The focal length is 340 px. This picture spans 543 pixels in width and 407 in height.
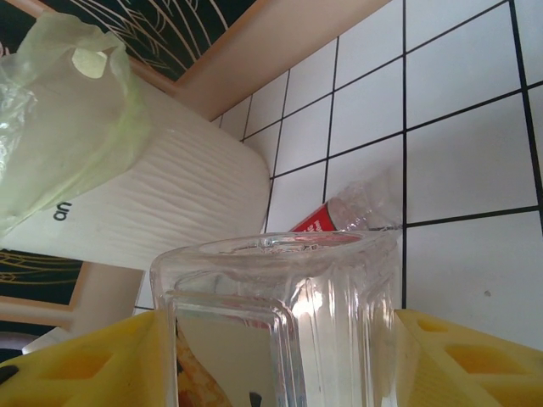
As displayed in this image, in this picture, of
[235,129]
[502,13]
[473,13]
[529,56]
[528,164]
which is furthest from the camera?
[235,129]

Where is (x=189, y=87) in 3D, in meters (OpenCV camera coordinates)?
(-0.155, -0.227, 0.635)

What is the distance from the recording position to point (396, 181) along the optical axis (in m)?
0.322

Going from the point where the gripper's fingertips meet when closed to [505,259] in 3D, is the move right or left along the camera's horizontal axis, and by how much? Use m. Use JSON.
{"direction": "right", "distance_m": 0.162}

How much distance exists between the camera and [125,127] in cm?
32.4

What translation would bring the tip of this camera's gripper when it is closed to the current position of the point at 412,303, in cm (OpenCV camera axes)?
(11.3, 4.4, 17.8)

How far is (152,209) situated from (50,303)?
492mm

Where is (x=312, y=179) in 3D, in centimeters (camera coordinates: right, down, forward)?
(5.1, -3.4, 41.5)

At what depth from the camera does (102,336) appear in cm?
7.5

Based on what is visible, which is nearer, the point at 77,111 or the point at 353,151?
the point at 77,111

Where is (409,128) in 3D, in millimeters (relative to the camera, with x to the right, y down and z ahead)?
(137, -78, 332)

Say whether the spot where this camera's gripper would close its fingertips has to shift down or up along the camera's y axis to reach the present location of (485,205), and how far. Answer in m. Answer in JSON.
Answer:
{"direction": "up", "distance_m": 0.035}

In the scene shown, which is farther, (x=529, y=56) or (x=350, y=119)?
(x=350, y=119)

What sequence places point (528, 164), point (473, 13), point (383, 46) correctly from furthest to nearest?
point (383, 46)
point (473, 13)
point (528, 164)

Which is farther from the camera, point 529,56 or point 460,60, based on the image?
point 460,60

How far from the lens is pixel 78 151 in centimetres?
29.5

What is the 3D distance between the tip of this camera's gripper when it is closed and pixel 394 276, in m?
0.223

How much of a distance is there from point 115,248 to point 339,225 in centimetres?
25.1

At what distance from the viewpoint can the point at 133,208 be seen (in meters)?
0.351

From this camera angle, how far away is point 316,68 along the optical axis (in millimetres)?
489

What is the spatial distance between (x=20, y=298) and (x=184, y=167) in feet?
1.731

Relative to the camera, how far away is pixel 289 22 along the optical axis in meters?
0.475

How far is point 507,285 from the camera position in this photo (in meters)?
0.227

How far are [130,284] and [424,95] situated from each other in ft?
2.372

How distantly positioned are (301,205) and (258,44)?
0.911 feet

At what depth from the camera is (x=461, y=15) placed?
12.91 inches

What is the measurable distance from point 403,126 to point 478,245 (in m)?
0.143
